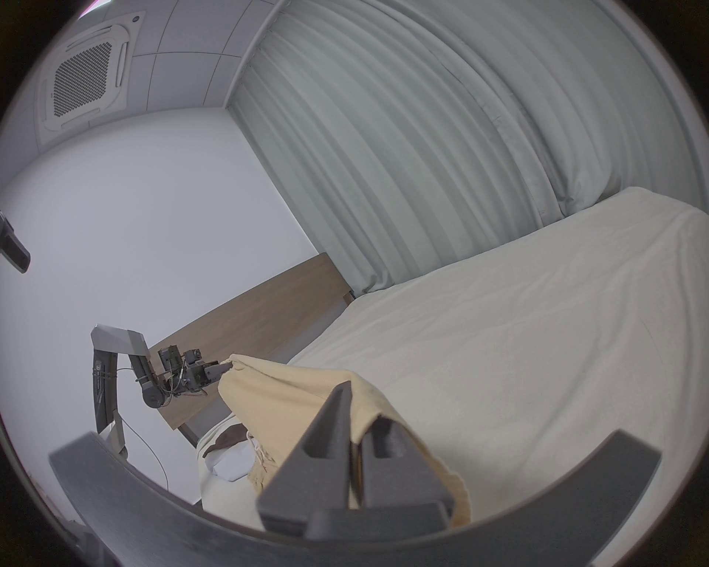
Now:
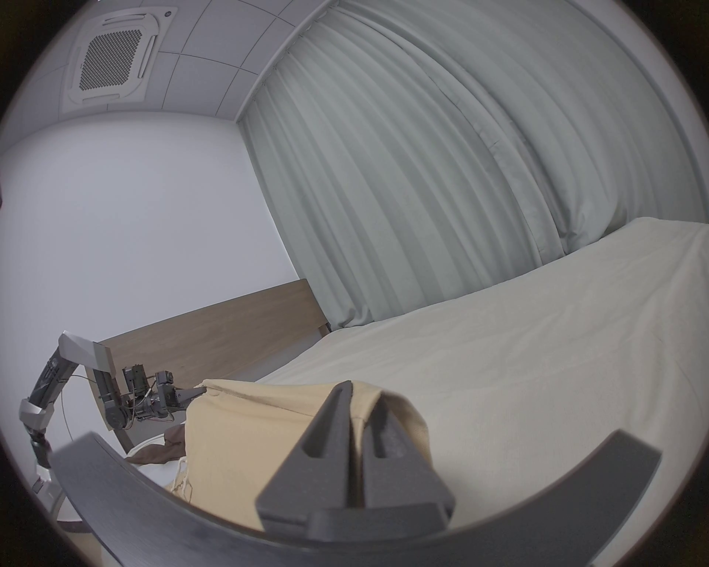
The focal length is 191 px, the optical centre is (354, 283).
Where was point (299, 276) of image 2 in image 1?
[318, 250]
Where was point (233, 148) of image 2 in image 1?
[229, 135]
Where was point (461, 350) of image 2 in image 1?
[479, 302]
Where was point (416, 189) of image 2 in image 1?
[425, 160]
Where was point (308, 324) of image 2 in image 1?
[334, 294]
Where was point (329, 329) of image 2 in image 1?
[353, 296]
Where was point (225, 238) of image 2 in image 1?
[243, 226]
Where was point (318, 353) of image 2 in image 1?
[351, 318]
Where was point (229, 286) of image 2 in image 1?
[257, 270]
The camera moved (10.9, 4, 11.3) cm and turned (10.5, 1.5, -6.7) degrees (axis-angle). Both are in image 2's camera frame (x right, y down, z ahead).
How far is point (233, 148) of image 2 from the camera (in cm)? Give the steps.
Match in image 1: (229, 135)
Lens distortion: too large to triangulate
Estimated depth: about 144.2 cm
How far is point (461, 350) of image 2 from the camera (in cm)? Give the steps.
Match in image 1: (479, 302)
Lens distortion: too large to triangulate
Estimated depth: about 41.7 cm
